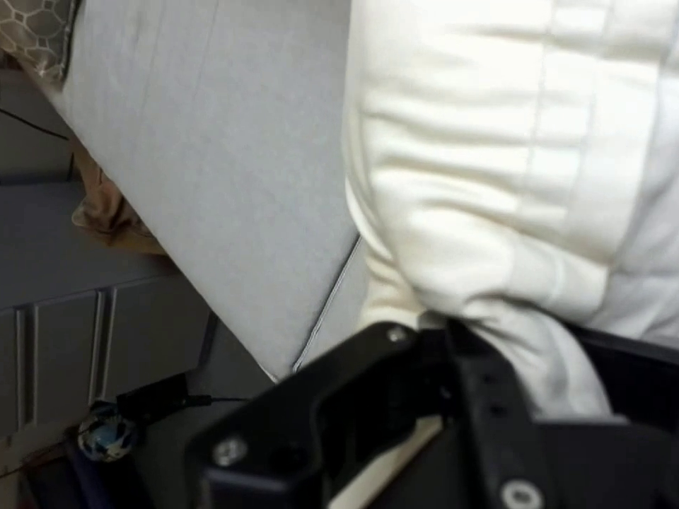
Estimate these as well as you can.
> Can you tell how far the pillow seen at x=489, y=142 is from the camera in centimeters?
12 cm
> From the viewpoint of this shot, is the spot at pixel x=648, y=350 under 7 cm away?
no
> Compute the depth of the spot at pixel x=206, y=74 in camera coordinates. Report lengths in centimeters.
61 cm
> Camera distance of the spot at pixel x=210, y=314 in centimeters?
156 cm
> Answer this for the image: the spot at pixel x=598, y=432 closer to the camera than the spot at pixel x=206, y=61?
yes
